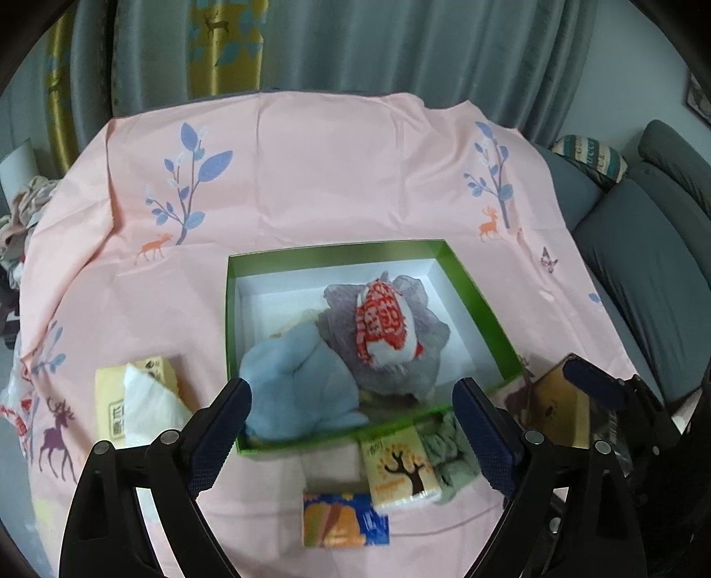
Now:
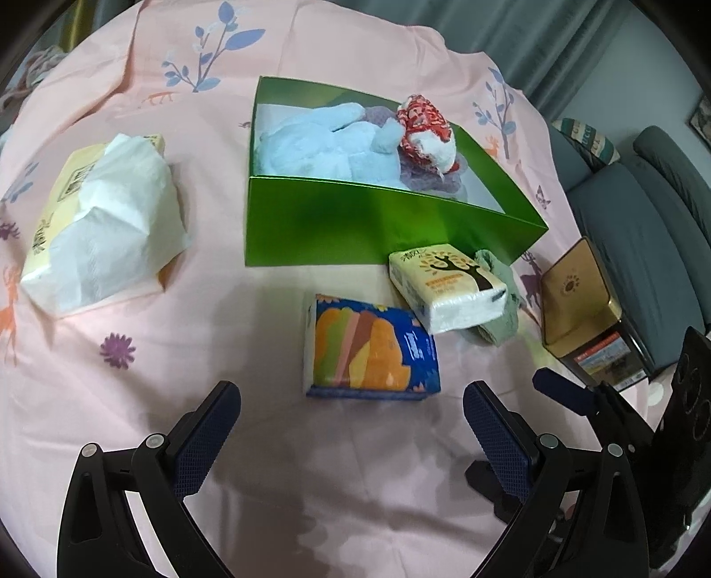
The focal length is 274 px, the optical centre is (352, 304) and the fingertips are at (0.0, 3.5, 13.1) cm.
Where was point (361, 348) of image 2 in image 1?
[331, 529]
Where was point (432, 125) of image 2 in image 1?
[385, 334]
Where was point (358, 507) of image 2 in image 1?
out of view
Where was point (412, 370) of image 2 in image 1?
[367, 536]
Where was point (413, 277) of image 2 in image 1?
[370, 477]
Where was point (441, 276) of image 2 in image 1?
[388, 481]
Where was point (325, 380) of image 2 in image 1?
[310, 544]
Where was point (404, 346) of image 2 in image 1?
[362, 522]
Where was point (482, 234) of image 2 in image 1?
[445, 410]
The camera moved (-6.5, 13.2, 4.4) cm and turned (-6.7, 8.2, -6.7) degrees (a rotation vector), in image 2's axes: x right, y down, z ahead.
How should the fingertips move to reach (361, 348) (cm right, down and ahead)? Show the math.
Match in image 1: (331, 529)
Lens distortion: too large to triangulate
Depth by eye: about 13.3 cm
Right of the camera = (x - centre x) * depth / focal length = (361 - 352) * 13.3 / 274 = 0.4 cm
Down from the camera = (y - centre y) * depth / focal length = (348 - 304) * 13.3 / 274 = 2.1 cm
Offset = (right, down, depth) - fingertips = (0.4, 2.1, 13.3) - (0.0, 3.5, 13.1) = (0.4, -1.4, 0.2) cm
If I closed now, would that point be between the fingertips? maybe
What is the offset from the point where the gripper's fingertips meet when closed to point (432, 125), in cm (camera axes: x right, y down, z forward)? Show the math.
Match in image 1: (385, 334)
Lens distortion: too large to triangulate
Depth by eye: about 16.6 cm
Right of the camera: about 5.9 cm
Down from the camera: about -13.3 cm
Offset = (right, down, depth) - fingertips = (5.9, -13.3, 16.6) - (0.0, 3.5, 13.1) = (5.9, -16.8, 3.5) cm
If I closed now, would that point be between the fingertips? no
